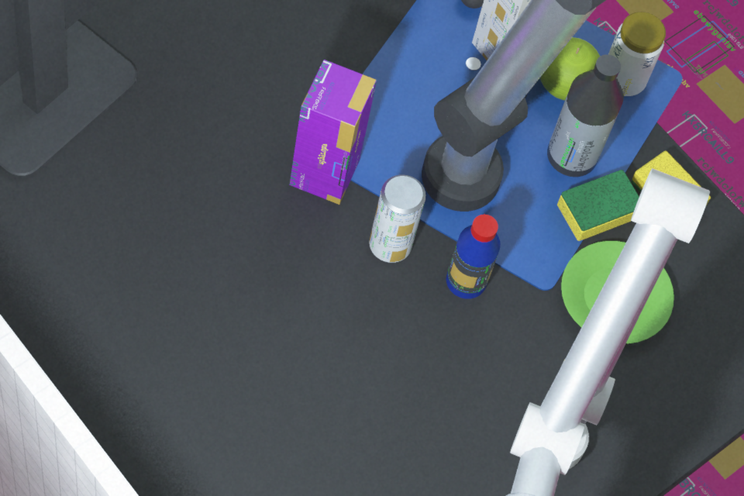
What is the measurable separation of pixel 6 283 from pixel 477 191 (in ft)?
1.92

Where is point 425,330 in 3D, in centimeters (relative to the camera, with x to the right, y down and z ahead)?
(6.5, 10.0, 232.7)

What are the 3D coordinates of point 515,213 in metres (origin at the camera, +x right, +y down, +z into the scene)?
(0.181, -0.043, 2.413)

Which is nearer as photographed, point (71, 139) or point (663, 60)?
point (71, 139)

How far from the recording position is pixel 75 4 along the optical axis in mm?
2345

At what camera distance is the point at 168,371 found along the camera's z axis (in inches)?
89.16

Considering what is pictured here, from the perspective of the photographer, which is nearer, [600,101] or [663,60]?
[600,101]

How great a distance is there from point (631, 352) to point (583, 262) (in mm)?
128

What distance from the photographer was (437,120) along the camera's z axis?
2294 millimetres

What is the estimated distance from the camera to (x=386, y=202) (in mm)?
2251

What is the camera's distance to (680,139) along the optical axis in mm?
3494

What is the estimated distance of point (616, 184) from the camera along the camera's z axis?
2412 millimetres

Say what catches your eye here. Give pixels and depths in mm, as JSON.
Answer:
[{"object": "bottle", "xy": [587, 118], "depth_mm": 2327}, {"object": "sponge", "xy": [598, 204], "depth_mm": 2395}]

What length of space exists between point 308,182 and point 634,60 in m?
0.45

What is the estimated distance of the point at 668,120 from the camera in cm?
351.0

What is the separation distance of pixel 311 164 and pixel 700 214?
632 millimetres

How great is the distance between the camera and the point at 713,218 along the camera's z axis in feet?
8.02

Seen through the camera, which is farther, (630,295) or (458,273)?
(458,273)
